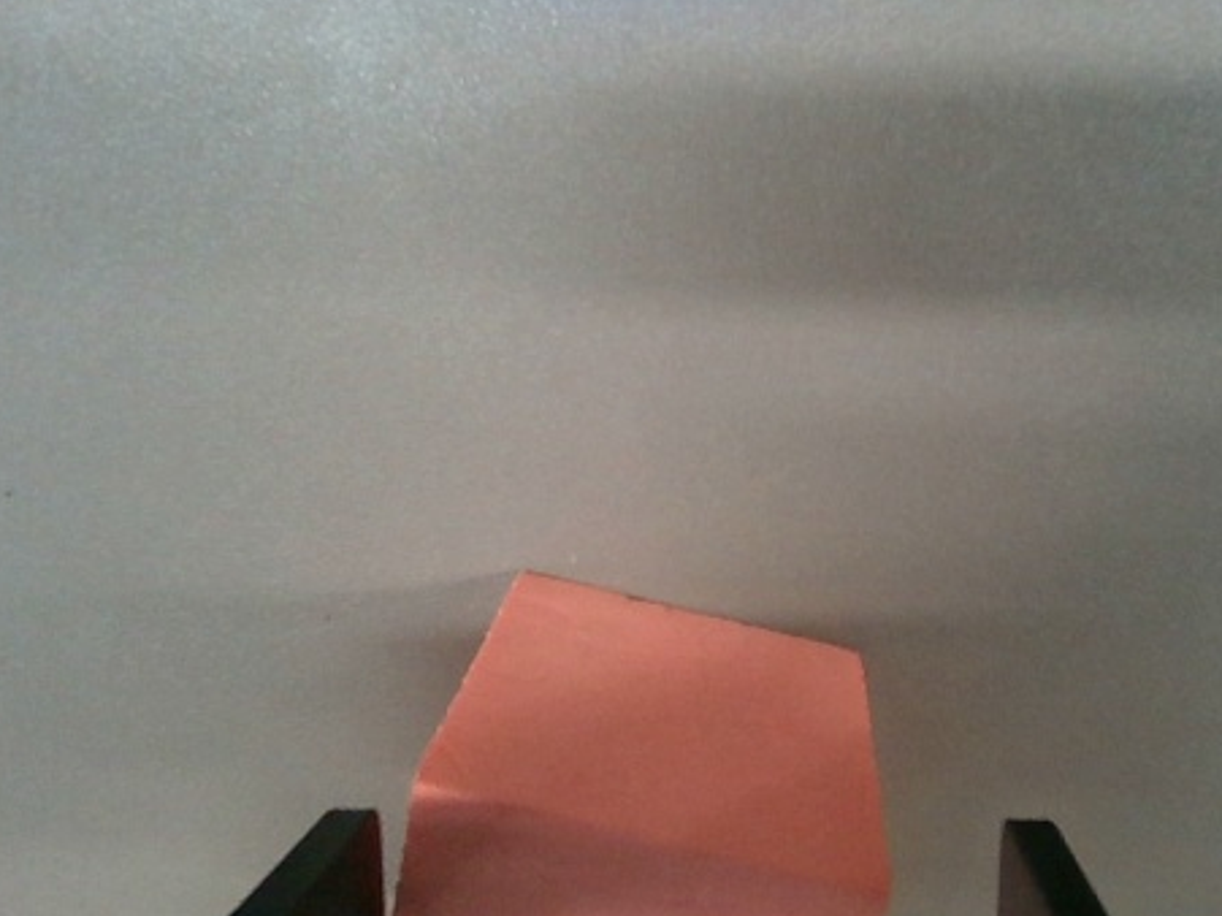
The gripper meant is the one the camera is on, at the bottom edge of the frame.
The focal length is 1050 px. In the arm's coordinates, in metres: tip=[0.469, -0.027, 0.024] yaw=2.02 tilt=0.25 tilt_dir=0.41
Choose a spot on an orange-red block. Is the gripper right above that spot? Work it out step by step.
Orange-red block: at (646, 895)
Going straight down, the gripper lands at: (693, 872)
Gap right in the picture ~ -0.003 m
Gap up in the picture ~ 0.020 m (measured in the arm's xy plane; from this camera angle, the point appears below the landing spot)
Picture right, in the arm's axes = (cos(yaw), sin(yaw)) = (cos(2.02), sin(2.02)) = (-0.434, 0.901)
Picture up, in the arm's axes = (-sin(yaw), cos(yaw)) = (-0.901, -0.434)
Move = gap right * picture right + gap up * picture up = -0.003 * (-0.434, 0.901) + 0.020 * (-0.901, -0.434) = (-0.017, -0.011) m
New position = tip + move = (0.469, -0.027) + (-0.017, -0.011) = (0.452, -0.038) m
Length of the move = sqrt((-0.017)**2 + (-0.011)**2) = 0.02025 m
Lined up (within 0.02 m)? 0.02025 >= 0.02, so no
